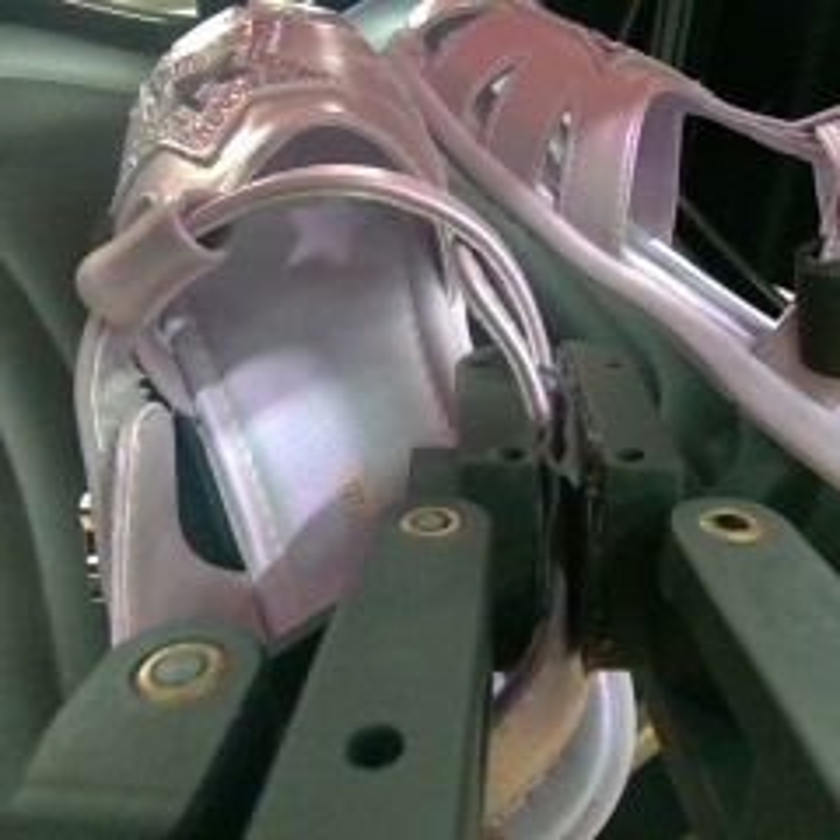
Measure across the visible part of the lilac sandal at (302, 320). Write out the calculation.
True span ≈ 6.9 cm
Edges: (90, 325), (538, 315)
Span in pixels = √((538 - 90)² + (325 - 315)²) = 448 px
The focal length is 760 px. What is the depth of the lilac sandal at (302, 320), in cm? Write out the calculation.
Distance from the camera = focal length · true span / span in pixels = 760 · 6.9 / 448 = 11.7 cm
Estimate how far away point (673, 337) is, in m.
0.172
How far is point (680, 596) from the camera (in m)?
0.073
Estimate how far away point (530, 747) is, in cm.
9.3
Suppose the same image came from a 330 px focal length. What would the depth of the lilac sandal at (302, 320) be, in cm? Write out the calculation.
Distance from the camera = focal length · true span / span in pixels = 330 · 6.9 / 448 = 5.1 cm
